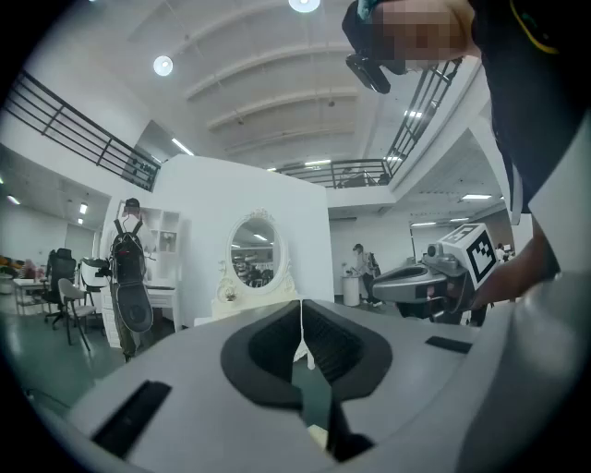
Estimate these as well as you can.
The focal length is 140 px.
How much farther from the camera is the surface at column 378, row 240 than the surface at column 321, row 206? 1.69 metres
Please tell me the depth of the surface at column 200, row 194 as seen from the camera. 2.19 metres
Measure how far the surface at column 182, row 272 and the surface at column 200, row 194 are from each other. 1.38 metres
